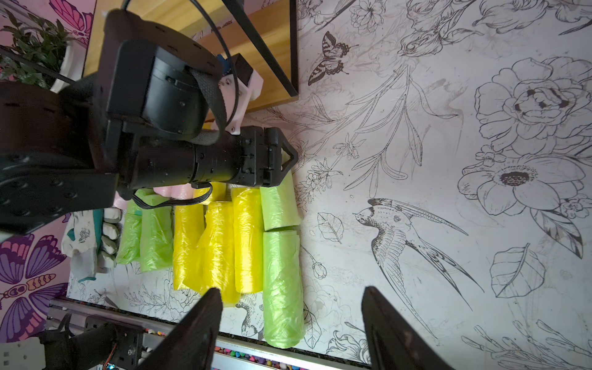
### If the items were listed from top to bottom as they appear in the image, would the green roll at (282,280) come before the yellow roll at (245,195)?
No.

### When a scanner sweeps this picture from top to bottom, does it reach the yellow roll at (245,195) earlier than the green roll at (282,280)?
Yes.

